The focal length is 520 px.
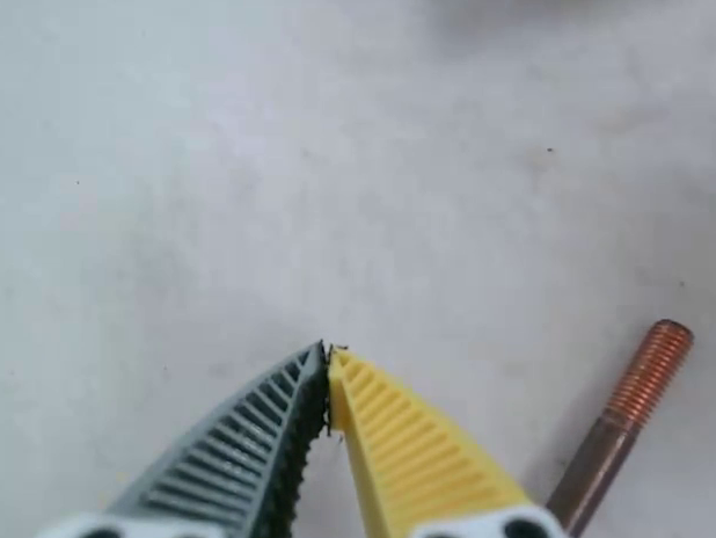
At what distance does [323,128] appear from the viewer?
200mm

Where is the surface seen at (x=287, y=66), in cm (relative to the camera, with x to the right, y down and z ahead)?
(-2.9, -8.2, 21.4)

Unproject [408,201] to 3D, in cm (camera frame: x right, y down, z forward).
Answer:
(1.8, -2.4, 18.1)

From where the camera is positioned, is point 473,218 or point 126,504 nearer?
point 126,504

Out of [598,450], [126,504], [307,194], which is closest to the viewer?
[126,504]

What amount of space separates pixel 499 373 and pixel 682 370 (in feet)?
0.157

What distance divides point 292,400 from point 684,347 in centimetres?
10.4

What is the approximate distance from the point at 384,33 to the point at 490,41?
4.2 centimetres

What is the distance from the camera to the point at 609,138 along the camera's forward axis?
164mm

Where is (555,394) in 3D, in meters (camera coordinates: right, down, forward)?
(0.057, 0.036, 0.151)

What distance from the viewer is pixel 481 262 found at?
0.168 meters

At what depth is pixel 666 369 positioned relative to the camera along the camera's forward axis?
0.455 feet

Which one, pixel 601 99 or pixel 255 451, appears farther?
pixel 601 99

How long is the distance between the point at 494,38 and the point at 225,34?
118 millimetres

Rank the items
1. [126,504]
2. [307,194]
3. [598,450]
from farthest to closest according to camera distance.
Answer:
[307,194], [598,450], [126,504]

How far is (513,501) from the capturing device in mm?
86

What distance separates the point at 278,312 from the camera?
18.7 cm

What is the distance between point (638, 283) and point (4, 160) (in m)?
0.285

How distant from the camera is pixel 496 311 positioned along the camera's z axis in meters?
0.162

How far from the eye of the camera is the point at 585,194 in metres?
0.163

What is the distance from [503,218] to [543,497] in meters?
0.083

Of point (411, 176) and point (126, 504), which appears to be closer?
point (126, 504)

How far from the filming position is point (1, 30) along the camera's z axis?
292mm
